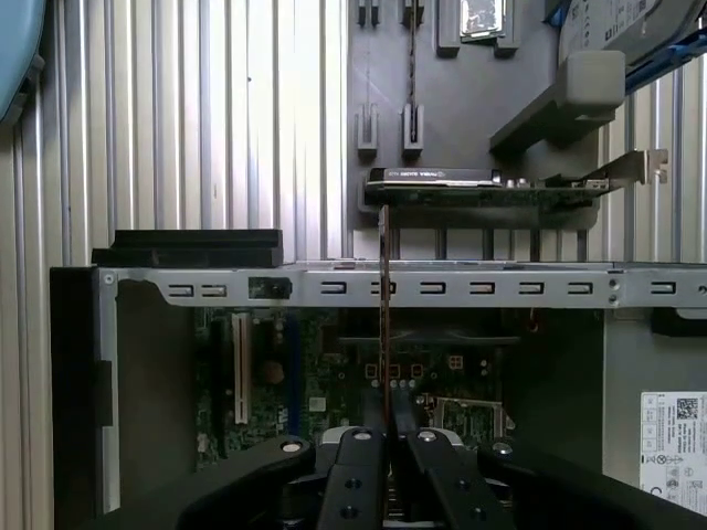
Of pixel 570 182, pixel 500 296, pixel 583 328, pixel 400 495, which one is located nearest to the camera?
pixel 400 495

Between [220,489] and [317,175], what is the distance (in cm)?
29.8

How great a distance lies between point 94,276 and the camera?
7.80 inches

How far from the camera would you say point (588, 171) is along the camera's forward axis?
1.167 ft

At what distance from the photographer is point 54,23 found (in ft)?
1.181

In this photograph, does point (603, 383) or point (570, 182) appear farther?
point (570, 182)

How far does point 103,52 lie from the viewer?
1.182ft

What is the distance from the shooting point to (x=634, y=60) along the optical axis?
0.258 meters

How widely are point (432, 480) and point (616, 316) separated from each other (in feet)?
0.530

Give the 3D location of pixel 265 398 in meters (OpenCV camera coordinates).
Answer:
(-0.072, 0.105, 0.355)

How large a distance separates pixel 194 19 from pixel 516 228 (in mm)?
319

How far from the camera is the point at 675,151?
1.185 ft

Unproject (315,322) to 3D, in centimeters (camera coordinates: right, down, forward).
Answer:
(-3.1, 4.3, 35.5)

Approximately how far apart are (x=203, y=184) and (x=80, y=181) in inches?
4.14

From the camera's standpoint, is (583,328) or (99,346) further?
(583,328)

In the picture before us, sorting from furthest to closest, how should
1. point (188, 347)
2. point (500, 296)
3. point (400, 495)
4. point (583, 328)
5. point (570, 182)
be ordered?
point (188, 347)
point (570, 182)
point (583, 328)
point (500, 296)
point (400, 495)

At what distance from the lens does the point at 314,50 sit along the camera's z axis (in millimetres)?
359

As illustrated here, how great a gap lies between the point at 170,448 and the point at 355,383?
14.6 centimetres

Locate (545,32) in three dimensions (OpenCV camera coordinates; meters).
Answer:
(0.155, -0.193, 0.351)

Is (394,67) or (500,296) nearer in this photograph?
(500,296)

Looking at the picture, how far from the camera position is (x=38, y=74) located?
35.1cm

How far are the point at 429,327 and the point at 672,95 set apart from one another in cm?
32.3

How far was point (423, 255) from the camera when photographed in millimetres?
364
